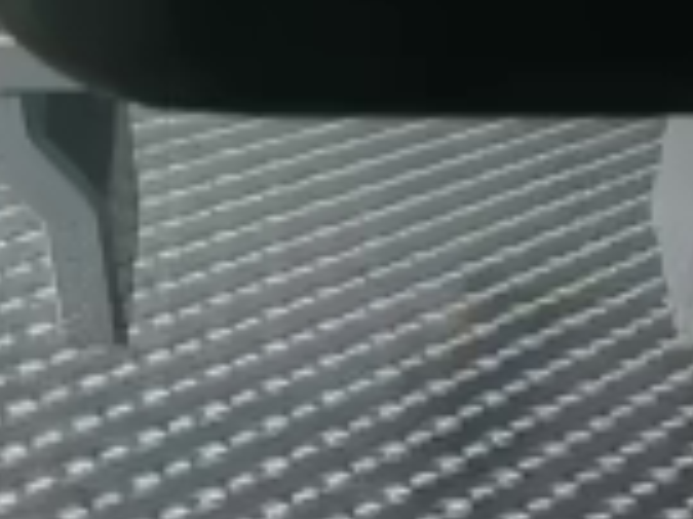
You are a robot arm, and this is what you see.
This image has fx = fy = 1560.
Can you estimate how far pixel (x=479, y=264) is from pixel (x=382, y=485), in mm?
about 149 mm
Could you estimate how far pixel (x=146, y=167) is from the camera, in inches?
about 23.7 in
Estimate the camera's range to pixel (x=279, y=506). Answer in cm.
about 47.3 cm
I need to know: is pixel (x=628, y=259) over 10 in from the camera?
yes
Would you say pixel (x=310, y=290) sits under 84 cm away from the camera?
yes
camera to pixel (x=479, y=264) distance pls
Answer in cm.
about 62.0 cm
